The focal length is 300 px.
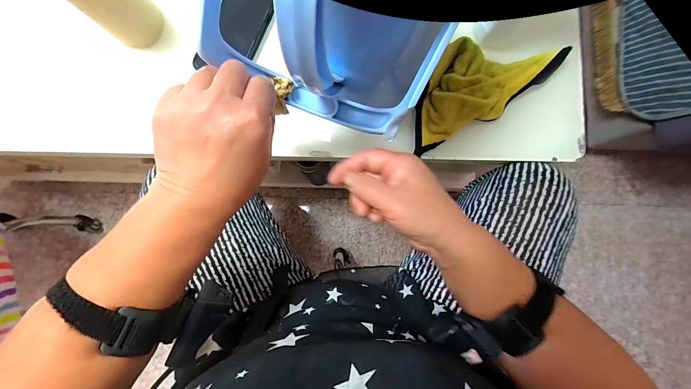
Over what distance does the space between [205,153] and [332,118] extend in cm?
13.2

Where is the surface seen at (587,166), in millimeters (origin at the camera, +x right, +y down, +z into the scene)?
(635, -74, 787)

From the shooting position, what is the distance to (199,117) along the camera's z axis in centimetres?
20.3

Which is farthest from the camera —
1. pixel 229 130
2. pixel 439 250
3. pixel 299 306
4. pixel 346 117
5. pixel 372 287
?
pixel 372 287

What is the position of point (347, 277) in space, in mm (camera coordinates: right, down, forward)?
(3, 119, 430)

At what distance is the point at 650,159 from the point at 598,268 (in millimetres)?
309

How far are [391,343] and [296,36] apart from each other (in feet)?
0.743

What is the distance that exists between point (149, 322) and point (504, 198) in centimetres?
39.7

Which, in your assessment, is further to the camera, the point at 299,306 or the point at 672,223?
the point at 672,223

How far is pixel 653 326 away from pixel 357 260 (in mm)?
765

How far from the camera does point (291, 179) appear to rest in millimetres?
705

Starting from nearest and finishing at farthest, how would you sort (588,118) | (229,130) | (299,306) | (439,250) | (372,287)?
(229,130) → (439,250) → (299,306) → (372,287) → (588,118)

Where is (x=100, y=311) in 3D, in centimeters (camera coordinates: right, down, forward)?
(-16.6, 7.9, 20.3)

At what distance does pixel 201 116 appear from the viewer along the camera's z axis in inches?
7.97

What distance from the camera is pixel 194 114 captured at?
0.664ft

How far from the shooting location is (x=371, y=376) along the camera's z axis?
0.220 metres

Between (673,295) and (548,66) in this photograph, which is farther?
(673,295)

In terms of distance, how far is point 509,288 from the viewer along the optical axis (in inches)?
9.36

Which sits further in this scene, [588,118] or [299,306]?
[588,118]

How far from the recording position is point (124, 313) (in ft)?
0.687

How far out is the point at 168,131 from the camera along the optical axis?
0.679 ft

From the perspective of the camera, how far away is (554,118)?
1.357 ft
